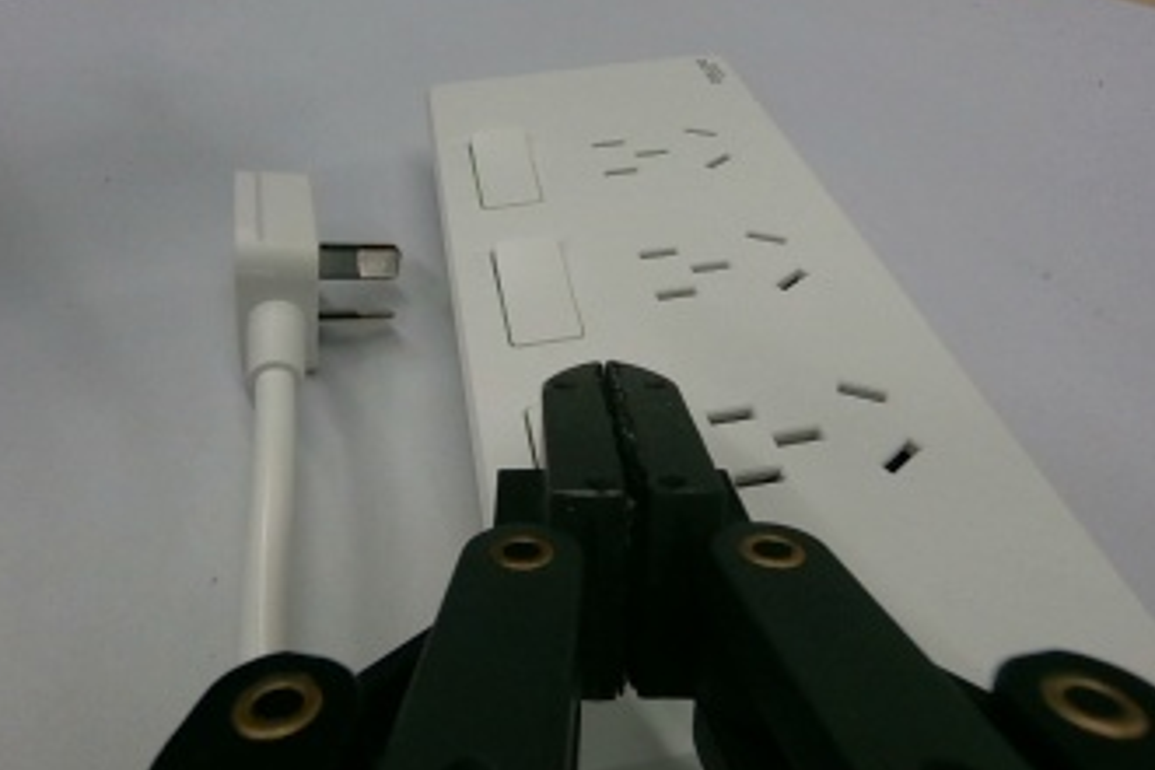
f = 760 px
Input: Need depth of the white rocker switch from the camera.
Output: Roughly 14.6 cm
Input: Tell me the width of the white rocker switch in the real world.
Output: Roughly 1.3 cm
